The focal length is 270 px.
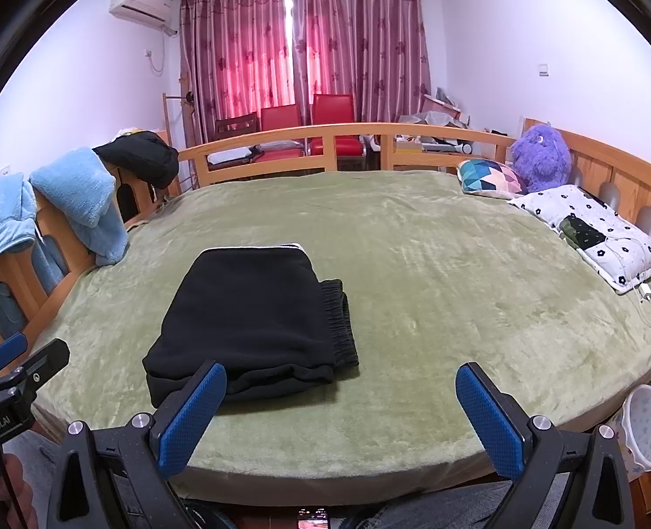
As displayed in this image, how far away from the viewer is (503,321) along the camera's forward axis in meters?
0.405

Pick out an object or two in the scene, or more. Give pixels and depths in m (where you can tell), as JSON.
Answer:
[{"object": "patterned cushion", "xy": [490, 177], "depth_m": 0.998}, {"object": "white bin", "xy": [649, 430]}]

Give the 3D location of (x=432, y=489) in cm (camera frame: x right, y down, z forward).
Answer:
(14.4, 30.5, 25.5)

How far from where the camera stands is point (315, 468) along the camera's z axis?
0.255 meters

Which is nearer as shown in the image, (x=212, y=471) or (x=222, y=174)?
(x=212, y=471)

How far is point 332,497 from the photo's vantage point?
263mm

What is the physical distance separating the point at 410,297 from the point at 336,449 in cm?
31.0

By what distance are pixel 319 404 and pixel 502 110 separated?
2.038 meters

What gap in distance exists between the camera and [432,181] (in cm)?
112.5

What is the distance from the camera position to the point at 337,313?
38.9 cm

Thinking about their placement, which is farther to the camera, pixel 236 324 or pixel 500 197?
pixel 500 197

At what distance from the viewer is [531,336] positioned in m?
0.363

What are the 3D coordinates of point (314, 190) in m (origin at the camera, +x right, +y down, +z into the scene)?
(-0.047, -0.302, 1.084)

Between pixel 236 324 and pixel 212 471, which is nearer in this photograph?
pixel 212 471

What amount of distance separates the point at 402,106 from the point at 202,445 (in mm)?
2825

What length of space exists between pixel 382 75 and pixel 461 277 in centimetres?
242.8

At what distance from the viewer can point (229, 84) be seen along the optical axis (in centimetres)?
208.0

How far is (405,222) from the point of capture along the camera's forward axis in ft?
2.580
